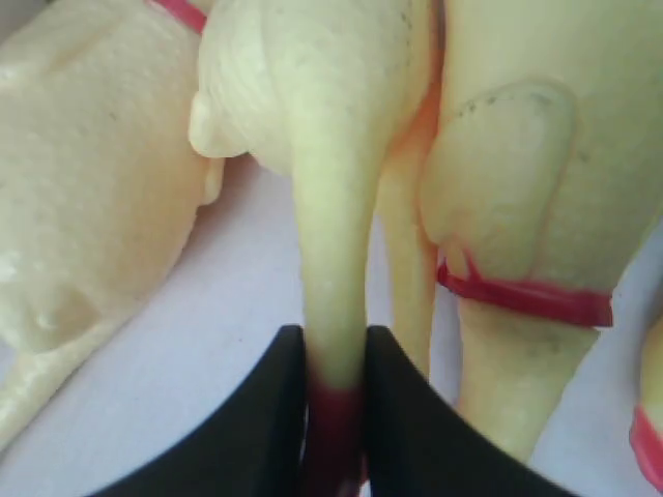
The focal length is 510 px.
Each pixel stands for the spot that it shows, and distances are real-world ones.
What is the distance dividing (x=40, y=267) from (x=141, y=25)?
0.275 ft

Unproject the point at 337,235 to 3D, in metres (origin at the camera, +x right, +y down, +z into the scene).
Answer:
(0.001, 0.002, 0.100)

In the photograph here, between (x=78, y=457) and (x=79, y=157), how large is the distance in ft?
0.418

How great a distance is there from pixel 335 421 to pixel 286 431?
0.022 metres

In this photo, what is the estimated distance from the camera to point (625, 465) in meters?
0.173

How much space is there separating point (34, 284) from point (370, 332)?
0.093 m

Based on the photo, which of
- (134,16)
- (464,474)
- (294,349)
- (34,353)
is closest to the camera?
(464,474)

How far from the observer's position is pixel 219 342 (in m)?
0.204

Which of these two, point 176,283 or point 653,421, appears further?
point 176,283

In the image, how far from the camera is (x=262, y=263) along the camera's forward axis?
0.682 ft

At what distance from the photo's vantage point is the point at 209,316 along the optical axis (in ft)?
0.680

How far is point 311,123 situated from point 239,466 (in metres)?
0.065

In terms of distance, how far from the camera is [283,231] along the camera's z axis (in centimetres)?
20.9

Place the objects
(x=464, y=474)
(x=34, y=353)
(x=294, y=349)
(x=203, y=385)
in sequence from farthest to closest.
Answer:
(x=203, y=385)
(x=34, y=353)
(x=294, y=349)
(x=464, y=474)

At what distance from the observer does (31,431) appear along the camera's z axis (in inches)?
8.24

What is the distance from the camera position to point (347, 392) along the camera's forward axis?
0.099 m

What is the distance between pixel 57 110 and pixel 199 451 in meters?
0.121

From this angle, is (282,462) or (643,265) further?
(643,265)

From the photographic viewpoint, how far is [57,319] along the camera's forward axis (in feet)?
0.466

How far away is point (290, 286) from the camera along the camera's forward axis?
20.4 cm

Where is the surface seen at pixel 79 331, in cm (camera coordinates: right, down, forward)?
(-7.3, 3.1, 15.0)

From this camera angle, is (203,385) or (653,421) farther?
(203,385)

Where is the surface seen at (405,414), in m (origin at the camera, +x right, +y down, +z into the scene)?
(0.012, 0.029, 0.079)
